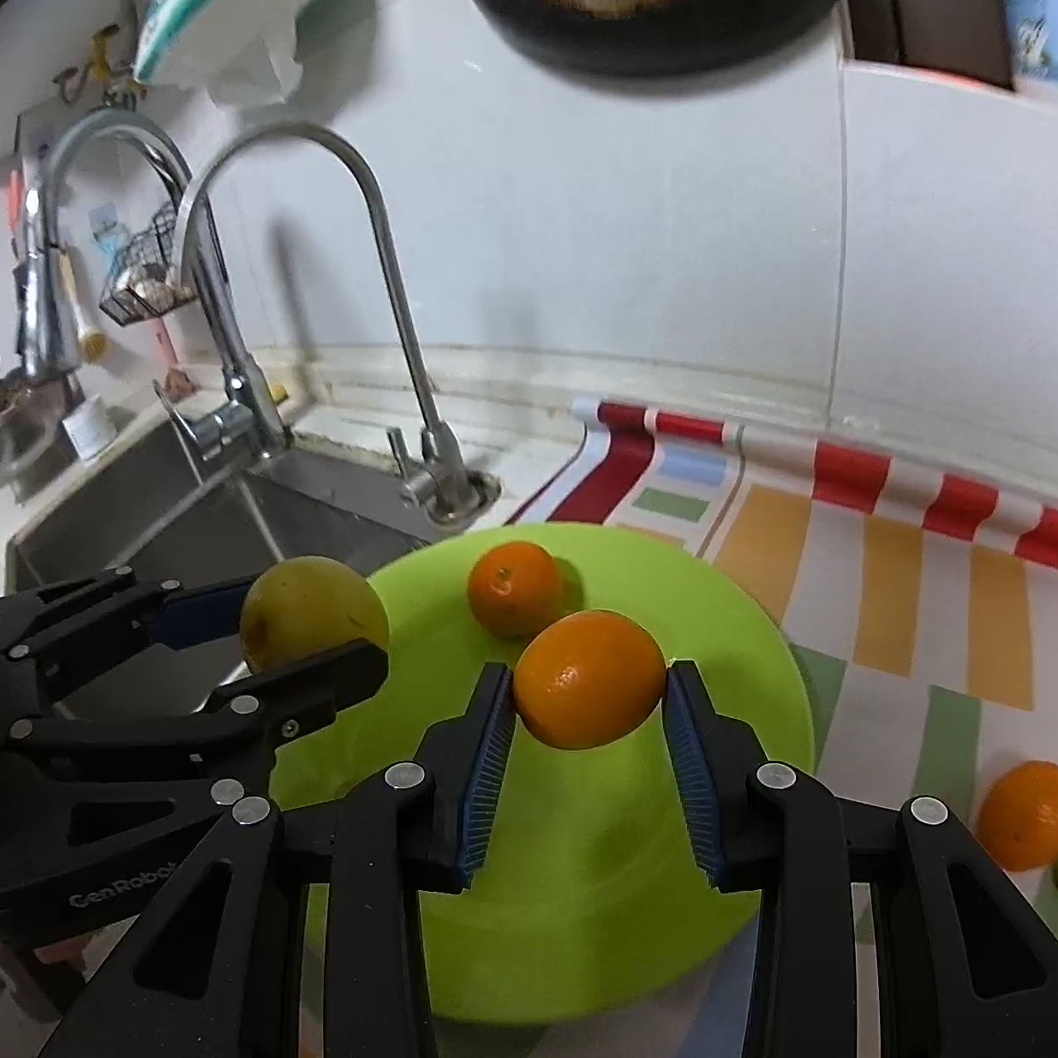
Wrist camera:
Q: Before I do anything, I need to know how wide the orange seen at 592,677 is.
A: 3.3 centimeters
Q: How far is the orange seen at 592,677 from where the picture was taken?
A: 10.6 centimeters
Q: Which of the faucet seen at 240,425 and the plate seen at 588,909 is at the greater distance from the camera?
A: the faucet
